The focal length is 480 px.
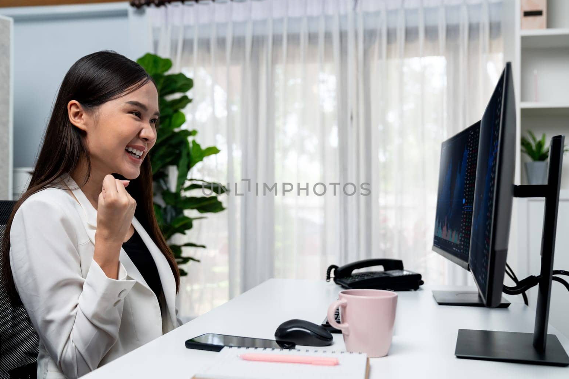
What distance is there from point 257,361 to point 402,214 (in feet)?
7.80

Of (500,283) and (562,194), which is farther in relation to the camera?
(562,194)

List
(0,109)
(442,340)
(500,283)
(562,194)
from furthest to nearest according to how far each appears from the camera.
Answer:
(0,109), (562,194), (442,340), (500,283)

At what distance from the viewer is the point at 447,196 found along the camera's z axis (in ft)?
4.43

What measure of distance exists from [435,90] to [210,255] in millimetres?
1751

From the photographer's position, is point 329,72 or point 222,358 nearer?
point 222,358

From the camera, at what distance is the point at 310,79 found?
3.05m

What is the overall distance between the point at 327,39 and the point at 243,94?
2.09 ft

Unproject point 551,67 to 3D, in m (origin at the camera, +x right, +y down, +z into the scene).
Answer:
(1.44, -0.66, 2.58)

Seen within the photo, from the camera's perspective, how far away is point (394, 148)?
2912 mm

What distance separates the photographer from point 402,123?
2.90 meters

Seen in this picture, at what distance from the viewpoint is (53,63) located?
3.41 m

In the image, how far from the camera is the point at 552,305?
2.15 metres

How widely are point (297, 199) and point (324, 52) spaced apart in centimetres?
95

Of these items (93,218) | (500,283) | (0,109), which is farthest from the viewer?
(0,109)

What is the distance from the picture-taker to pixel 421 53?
2.88m

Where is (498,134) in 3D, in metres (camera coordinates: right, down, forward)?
(0.26, -0.07, 0.59)

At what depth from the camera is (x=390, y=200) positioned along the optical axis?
2.93m

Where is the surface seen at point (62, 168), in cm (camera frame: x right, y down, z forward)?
(-52, -5, 113)

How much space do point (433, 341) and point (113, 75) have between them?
92 cm

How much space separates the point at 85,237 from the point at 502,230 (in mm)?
852

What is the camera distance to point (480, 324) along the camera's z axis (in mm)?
956

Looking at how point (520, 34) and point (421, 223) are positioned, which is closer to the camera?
point (520, 34)
